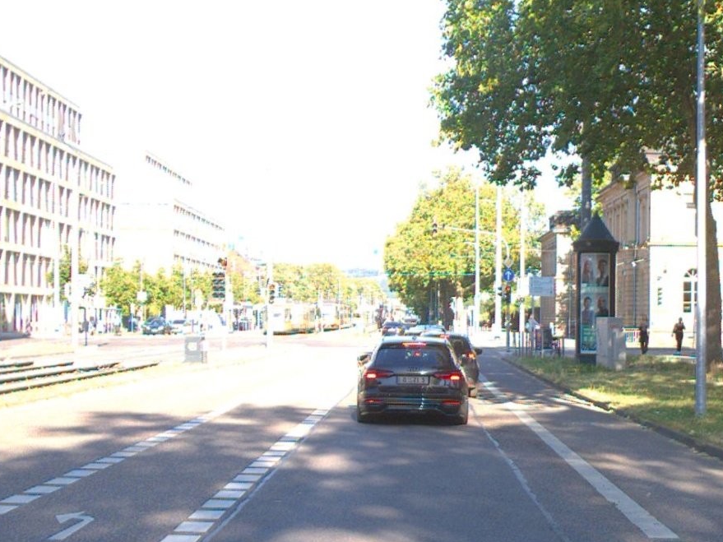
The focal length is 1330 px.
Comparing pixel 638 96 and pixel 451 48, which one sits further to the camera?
pixel 451 48

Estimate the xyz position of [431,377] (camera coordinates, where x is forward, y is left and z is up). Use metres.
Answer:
(21.96, -1.16, -1.68)

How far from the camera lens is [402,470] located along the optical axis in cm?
1497

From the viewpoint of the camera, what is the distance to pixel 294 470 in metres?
14.9

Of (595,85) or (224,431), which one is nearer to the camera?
(224,431)

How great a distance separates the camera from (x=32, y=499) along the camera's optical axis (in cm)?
1203

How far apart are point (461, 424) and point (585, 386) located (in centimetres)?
1271

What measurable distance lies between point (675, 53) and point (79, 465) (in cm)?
2311

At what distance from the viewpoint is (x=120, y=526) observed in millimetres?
10505

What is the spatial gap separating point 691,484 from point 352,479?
11.8ft

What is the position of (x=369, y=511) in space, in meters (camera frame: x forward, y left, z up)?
(11.51, -0.07, -1.99)

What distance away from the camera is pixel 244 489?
42.6 ft

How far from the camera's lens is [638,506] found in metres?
12.0

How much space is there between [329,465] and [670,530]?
5.59 m

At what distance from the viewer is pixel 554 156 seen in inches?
1389

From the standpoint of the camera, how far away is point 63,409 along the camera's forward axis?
23591 mm

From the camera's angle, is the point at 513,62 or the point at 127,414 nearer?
the point at 127,414

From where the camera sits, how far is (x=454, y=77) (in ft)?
115

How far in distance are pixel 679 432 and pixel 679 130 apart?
20496mm

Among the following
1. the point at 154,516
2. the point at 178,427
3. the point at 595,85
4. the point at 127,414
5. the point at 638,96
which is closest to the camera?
the point at 154,516

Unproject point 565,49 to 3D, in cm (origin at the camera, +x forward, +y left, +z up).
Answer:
(3263, -502, 519)

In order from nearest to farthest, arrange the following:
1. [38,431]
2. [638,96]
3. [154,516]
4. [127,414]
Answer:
[154,516] → [38,431] → [127,414] → [638,96]

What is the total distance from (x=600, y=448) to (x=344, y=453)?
3.62 meters
